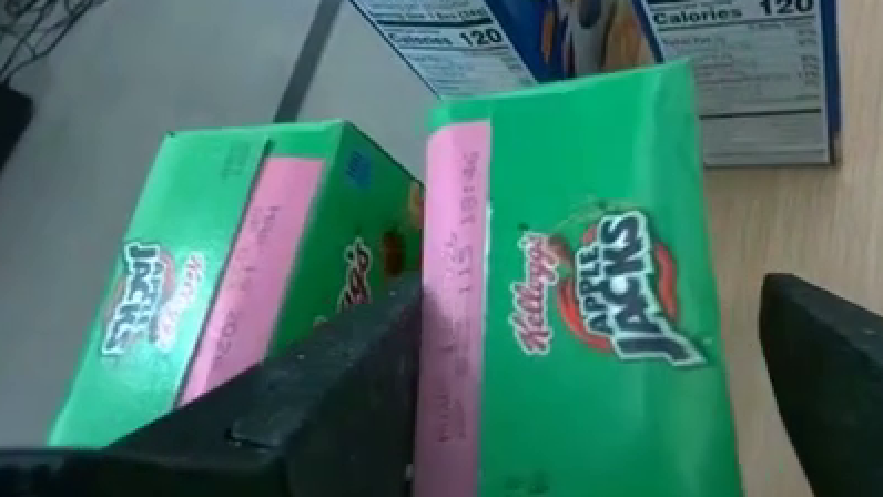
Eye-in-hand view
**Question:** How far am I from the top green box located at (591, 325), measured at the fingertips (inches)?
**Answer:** 0.7 in.

